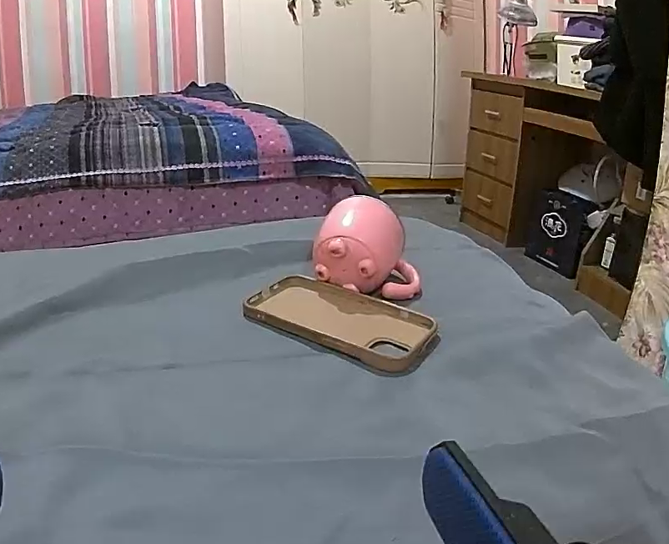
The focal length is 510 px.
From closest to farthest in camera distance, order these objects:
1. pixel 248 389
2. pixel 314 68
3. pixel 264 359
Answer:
1. pixel 248 389
2. pixel 264 359
3. pixel 314 68

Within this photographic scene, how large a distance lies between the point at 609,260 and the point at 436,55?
1585mm

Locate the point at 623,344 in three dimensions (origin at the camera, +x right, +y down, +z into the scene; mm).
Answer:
(606, 131, 935)

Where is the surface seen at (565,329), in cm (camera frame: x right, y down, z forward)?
(20.3, 4.5, 41.4)

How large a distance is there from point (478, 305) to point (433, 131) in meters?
2.635

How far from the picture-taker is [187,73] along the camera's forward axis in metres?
2.834

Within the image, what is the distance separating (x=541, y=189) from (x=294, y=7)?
1.461 meters

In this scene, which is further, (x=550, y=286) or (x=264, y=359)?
(x=550, y=286)

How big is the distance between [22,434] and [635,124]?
1679 millimetres

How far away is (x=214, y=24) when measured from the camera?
2.724 metres

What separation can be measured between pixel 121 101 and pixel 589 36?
2.091 meters

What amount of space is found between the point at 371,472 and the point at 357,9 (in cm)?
268.6

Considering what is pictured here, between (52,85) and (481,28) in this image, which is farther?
(481,28)

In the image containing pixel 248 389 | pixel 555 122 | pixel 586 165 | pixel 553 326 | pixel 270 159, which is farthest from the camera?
pixel 586 165

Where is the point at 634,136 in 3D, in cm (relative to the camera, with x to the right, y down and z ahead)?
(95.5, -41.8, 136.7)

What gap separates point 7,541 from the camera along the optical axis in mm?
178

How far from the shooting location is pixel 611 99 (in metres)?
1.466

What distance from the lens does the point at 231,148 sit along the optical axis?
116.2cm

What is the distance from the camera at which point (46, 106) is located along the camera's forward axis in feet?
7.432

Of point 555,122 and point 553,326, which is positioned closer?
point 553,326

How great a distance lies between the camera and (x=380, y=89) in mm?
2695

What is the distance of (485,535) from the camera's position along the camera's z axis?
8.4 cm

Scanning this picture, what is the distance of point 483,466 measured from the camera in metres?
0.266
